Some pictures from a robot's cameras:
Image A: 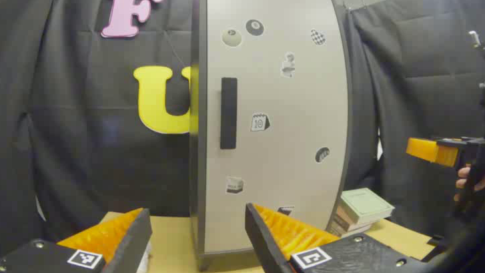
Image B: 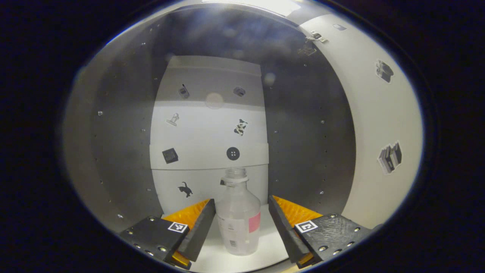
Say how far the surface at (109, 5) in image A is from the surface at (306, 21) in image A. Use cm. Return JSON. {"estimate_cm": 79.8}
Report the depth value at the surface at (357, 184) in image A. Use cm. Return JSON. {"estimate_cm": 105.1}
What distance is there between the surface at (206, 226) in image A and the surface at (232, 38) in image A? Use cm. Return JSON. {"estimate_cm": 45.8}
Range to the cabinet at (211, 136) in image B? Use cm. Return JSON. {"estimate_cm": 15.5}
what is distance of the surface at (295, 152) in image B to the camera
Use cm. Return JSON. {"estimate_cm": 12.9}
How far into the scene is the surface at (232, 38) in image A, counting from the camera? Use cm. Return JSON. {"estimate_cm": 38.3}
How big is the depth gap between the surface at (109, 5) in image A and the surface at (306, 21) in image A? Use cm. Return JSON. {"estimate_cm": 17.7}
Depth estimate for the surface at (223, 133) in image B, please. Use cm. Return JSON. {"estimate_cm": 16.1}
